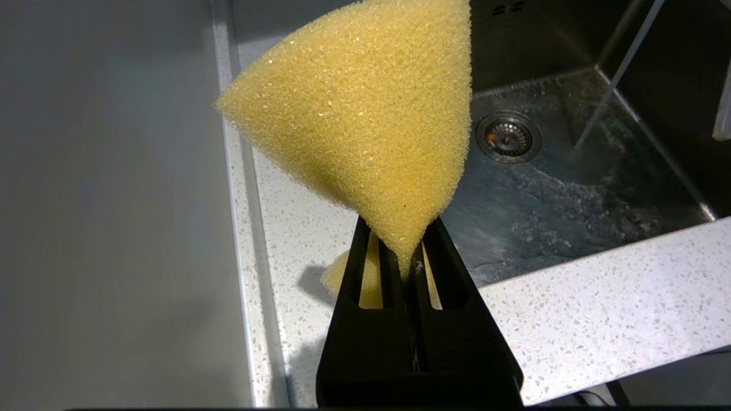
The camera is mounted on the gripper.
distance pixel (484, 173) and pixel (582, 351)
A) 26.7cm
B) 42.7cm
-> A
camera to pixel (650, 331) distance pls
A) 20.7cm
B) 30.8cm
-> B
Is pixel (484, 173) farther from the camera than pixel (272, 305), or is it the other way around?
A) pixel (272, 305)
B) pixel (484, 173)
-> B
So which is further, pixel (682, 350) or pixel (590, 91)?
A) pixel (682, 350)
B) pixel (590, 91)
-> B
